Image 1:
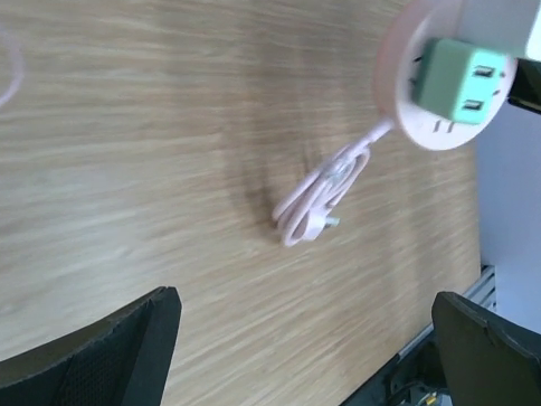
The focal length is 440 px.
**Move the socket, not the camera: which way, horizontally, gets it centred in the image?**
left

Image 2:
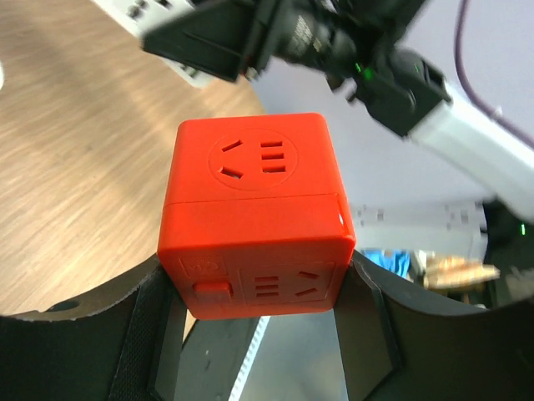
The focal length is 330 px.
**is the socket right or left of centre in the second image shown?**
left

